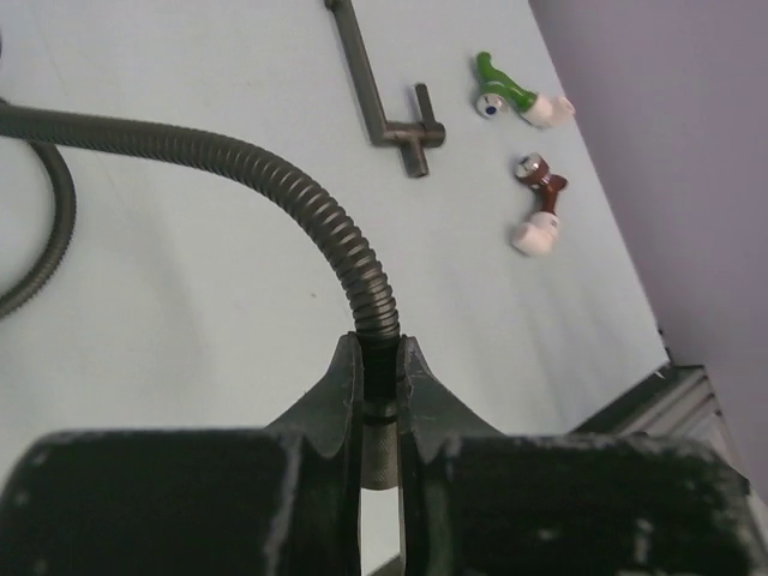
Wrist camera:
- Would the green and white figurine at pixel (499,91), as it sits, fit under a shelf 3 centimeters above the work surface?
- No.
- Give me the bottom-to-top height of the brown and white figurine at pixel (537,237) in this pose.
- 3.6 centimeters.
